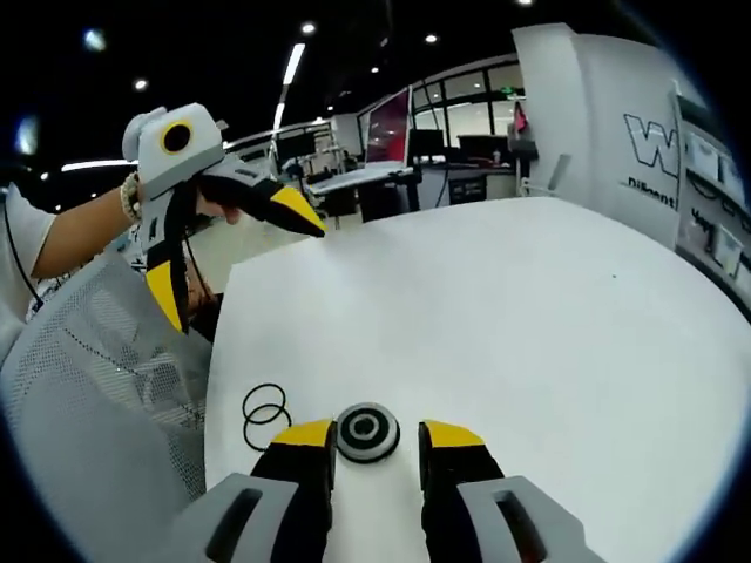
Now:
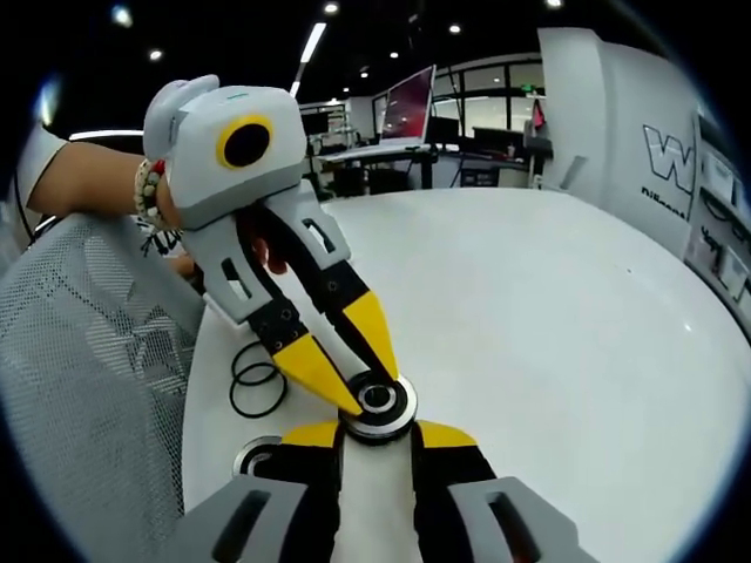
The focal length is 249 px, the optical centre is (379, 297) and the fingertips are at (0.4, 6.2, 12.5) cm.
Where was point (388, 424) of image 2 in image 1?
[374, 447]
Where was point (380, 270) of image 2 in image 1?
[374, 296]
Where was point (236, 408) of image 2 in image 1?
[250, 444]
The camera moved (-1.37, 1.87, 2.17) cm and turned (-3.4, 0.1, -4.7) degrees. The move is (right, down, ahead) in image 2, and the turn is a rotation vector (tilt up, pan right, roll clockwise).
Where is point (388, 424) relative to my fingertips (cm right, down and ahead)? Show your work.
In image 1: (374, 447)
Lens distortion: too large to triangulate
Estimated depth ≈ 11.2 cm
Right of the camera ≈ 0.5 cm
Down from the camera ≈ 6.3 cm
Offset = (right, down, depth) − fingertips = (0.5, 6.3, 11.2) − (0.4, 6.2, 12.5) = (0.1, 0.1, -1.3) cm
Between the fingers? yes
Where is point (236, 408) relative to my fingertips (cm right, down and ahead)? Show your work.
In image 1: (250, 444)
Lens distortion: too large to triangulate
Estimated depth ≈ 13.3 cm
Right of the camera ≈ -9.4 cm
Down from the camera ≈ 7.3 cm
Offset = (right, down, depth) − fingertips = (-9.4, 7.3, 13.3) − (0.4, 6.2, 12.5) = (-9.8, 1.1, 0.8) cm
Between the fingers? no
